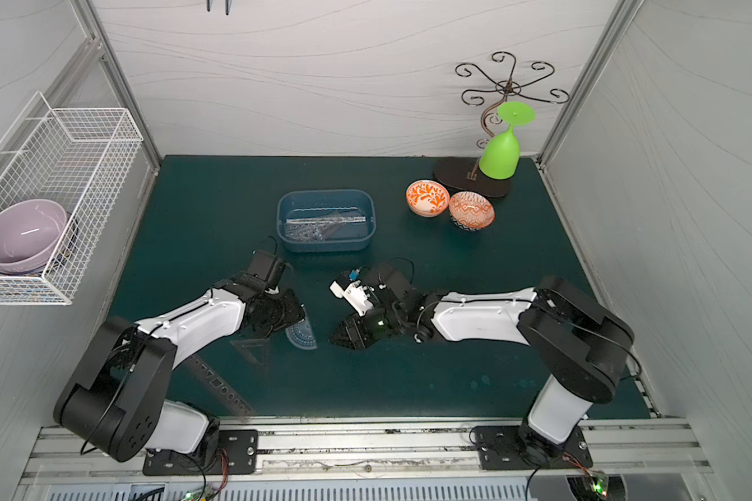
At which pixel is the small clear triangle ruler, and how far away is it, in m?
(260, 356), 0.868 m
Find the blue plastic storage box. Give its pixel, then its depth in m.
(308, 220), 1.080 m
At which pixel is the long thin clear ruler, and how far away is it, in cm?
(319, 220), 107.7 cm
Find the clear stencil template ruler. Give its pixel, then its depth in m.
(316, 229), 1.064 m
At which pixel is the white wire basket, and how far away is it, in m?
(60, 170), 0.774 m
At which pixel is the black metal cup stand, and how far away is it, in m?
(463, 176), 1.173 m
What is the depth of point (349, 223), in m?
1.09
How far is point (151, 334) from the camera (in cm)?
47.7
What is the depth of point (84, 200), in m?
0.63
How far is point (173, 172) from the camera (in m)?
1.22
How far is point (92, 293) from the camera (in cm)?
95.1
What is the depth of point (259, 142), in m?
1.22
